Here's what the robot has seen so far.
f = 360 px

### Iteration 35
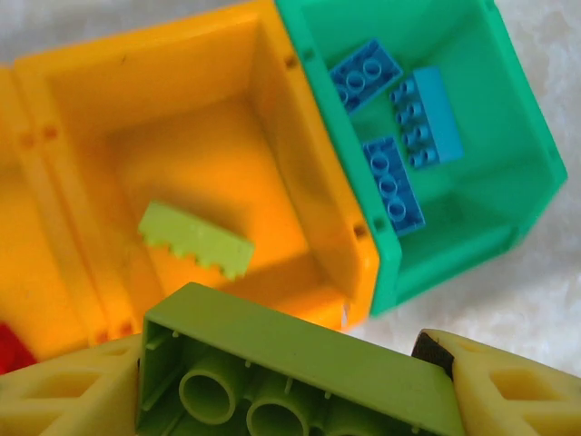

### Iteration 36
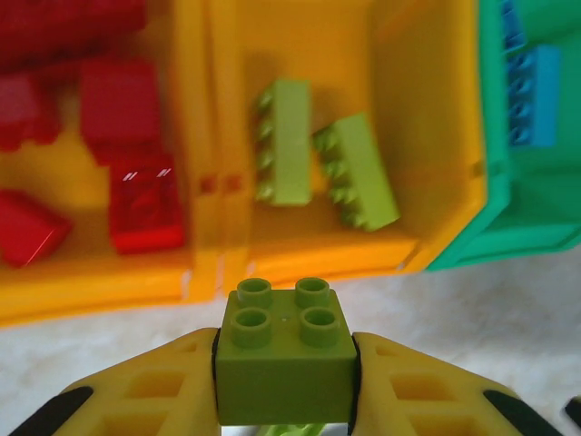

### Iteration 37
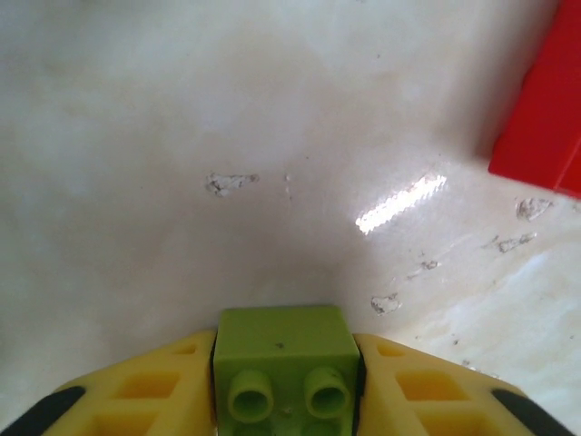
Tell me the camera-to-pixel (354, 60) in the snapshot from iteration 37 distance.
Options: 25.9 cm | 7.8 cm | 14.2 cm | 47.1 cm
7.8 cm

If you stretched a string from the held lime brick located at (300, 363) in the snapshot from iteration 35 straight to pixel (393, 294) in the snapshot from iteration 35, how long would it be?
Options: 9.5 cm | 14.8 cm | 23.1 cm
14.8 cm

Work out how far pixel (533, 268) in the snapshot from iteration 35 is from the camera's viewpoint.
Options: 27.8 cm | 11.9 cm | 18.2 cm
27.8 cm

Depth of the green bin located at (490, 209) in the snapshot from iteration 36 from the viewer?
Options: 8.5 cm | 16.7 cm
16.7 cm

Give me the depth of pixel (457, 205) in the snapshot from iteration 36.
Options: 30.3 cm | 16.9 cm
16.9 cm

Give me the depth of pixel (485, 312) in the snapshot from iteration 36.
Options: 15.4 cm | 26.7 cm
26.7 cm

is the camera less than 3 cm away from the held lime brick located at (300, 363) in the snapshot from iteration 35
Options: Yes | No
No

